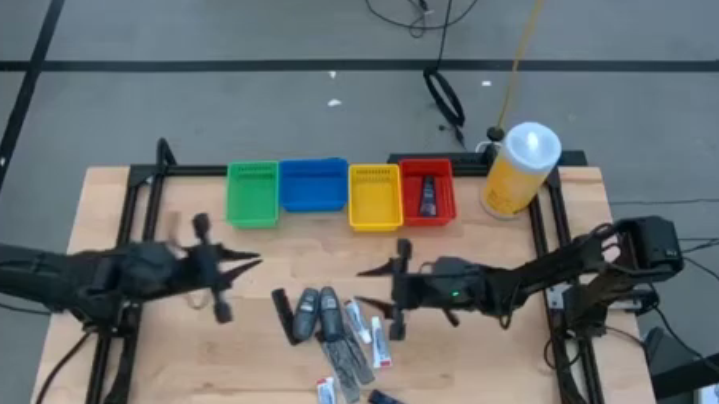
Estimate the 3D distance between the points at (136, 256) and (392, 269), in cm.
42.0
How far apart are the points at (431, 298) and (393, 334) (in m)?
0.090
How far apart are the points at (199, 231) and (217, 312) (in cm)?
13.3
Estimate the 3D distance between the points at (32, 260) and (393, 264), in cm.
56.6
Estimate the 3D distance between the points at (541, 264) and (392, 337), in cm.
26.7
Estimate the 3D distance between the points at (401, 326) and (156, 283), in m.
0.403
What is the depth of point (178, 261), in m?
0.790
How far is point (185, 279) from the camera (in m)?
0.792
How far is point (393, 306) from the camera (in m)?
0.888
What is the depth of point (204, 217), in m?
0.810
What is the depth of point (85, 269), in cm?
75.2
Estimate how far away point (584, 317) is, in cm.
88.4
